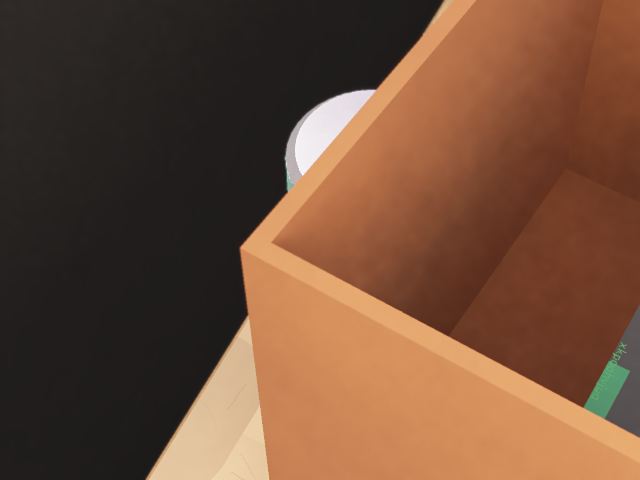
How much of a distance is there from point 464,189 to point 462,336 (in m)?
0.112

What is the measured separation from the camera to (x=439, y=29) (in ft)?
1.242

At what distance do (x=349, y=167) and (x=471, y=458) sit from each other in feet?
0.300

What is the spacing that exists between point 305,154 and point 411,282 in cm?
7.1

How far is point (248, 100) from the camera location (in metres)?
1.416

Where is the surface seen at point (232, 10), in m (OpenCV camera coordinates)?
(-0.094, -0.246, 1.286)

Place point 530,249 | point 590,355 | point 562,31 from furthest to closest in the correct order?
1. point 530,249
2. point 590,355
3. point 562,31

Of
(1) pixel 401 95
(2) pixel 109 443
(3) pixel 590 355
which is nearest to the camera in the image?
(1) pixel 401 95

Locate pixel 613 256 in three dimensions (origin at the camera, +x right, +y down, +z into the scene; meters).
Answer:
(0.145, 0.008, 0.591)

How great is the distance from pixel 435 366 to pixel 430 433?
3.7 centimetres

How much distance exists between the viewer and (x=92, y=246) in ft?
3.866

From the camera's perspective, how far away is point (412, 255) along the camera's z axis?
45.4 cm

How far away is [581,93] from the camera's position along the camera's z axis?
0.578 m

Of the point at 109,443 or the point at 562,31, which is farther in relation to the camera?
the point at 109,443

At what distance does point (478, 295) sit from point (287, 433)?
0.654ft

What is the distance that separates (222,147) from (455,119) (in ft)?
3.231

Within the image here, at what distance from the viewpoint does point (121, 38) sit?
108.7 centimetres

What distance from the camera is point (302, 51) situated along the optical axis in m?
1.524

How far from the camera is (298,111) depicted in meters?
1.589

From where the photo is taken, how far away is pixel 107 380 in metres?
1.325

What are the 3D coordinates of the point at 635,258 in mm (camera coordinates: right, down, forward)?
(155, 9, 590)

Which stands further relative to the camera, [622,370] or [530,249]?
[530,249]

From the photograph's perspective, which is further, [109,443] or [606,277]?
[109,443]
